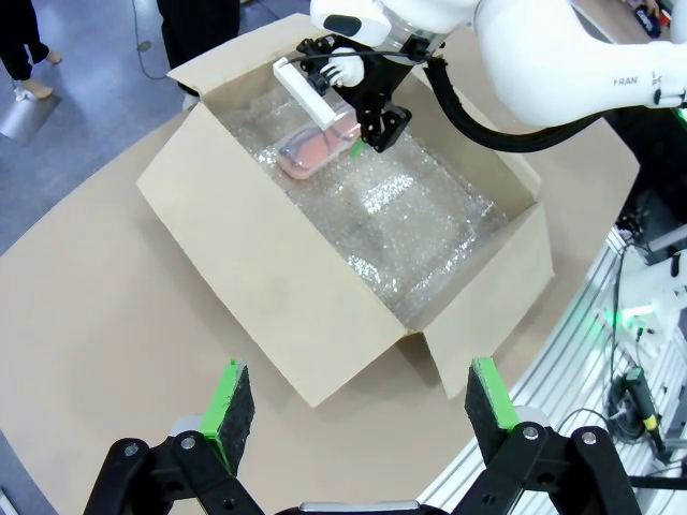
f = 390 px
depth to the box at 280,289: 38.7 cm
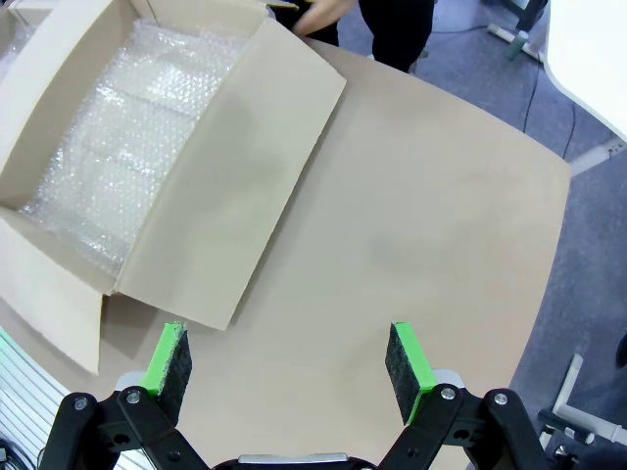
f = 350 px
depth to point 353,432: 37.1 cm
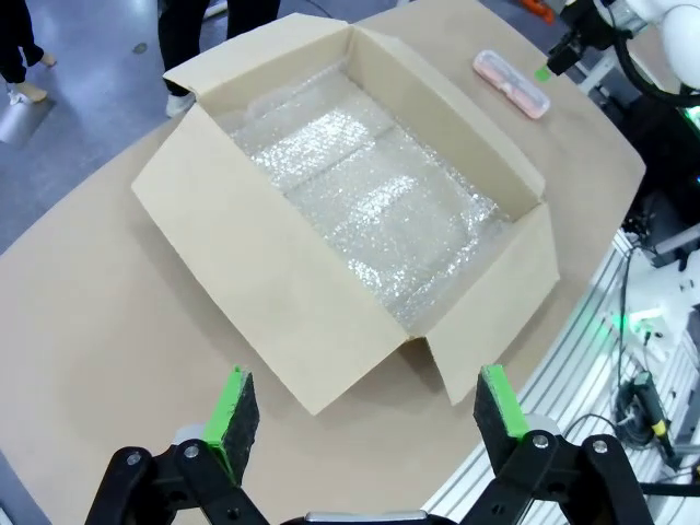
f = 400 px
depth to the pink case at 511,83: 64.7 cm
